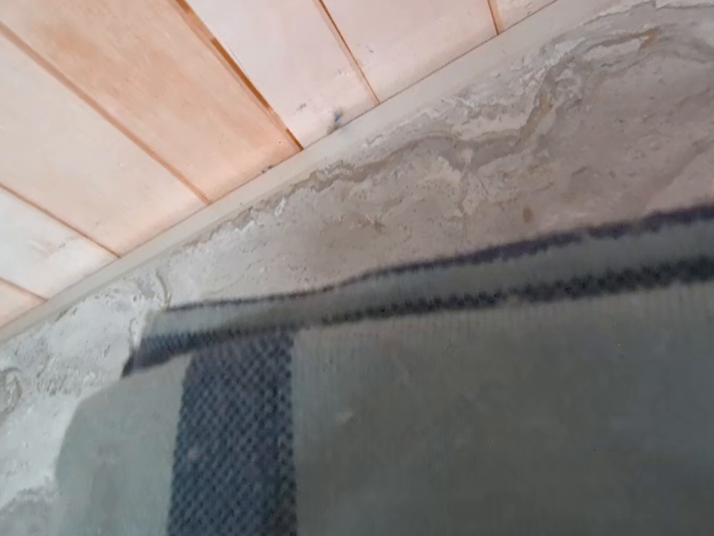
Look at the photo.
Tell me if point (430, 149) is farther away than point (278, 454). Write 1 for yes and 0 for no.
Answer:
1
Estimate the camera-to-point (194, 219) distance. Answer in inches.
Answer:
12.9 inches
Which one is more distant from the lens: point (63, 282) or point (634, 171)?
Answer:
Point (63, 282)
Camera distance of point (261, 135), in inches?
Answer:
11.4 inches
